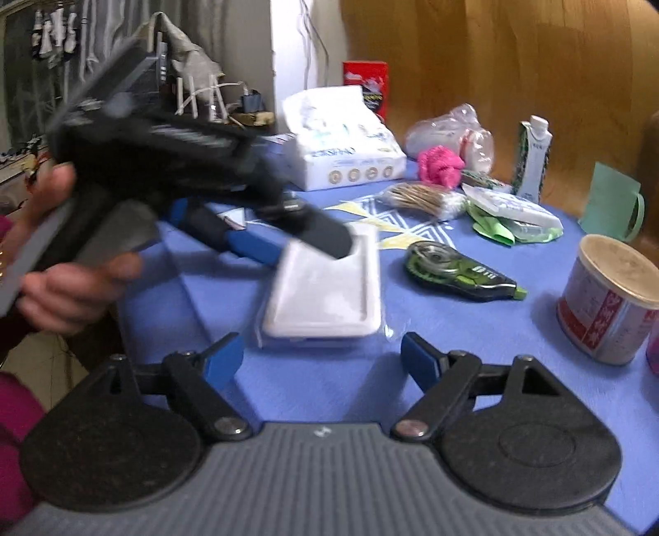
| point <357, 430> range from camera | 56 mm |
| est. distance point <380, 357> to point <323, 309> | 38 mm |
| farther from lens, point <63, 272> or point <522, 304> | Point <522, 304> |
| point <404, 83> or point <380, 357> farther away | Point <404, 83> |
| estimated depth of point <253, 78> | 781 mm |
